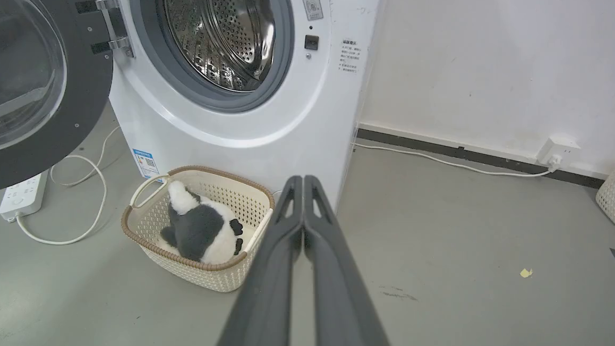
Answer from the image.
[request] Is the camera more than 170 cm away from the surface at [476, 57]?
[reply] No.
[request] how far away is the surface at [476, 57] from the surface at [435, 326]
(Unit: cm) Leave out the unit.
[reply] 77.7
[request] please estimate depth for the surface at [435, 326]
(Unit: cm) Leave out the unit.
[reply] 56.5
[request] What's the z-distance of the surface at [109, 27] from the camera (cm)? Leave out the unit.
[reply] 49.5
